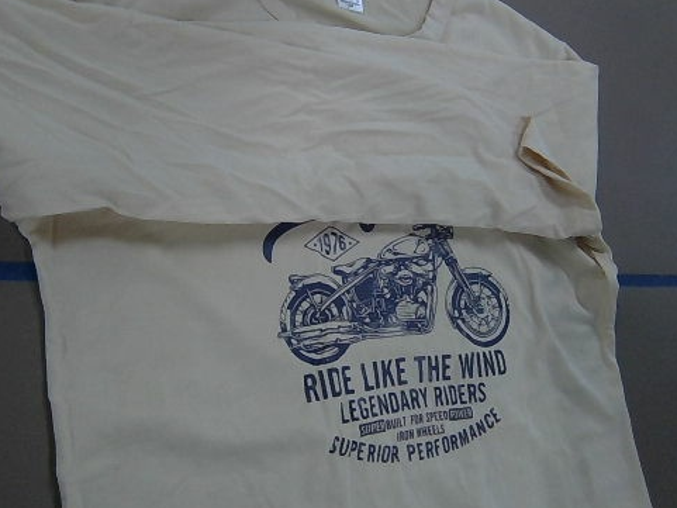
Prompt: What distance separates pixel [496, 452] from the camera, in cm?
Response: It's 44.1 centimeters away.

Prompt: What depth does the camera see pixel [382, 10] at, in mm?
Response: About 482 millimeters.

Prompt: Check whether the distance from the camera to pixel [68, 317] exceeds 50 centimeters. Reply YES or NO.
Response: NO

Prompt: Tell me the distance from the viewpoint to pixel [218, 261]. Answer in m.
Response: It's 0.377 meters away.

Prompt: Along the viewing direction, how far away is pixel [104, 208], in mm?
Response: 353 millimeters.

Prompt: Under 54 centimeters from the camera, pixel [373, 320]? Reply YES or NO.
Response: YES

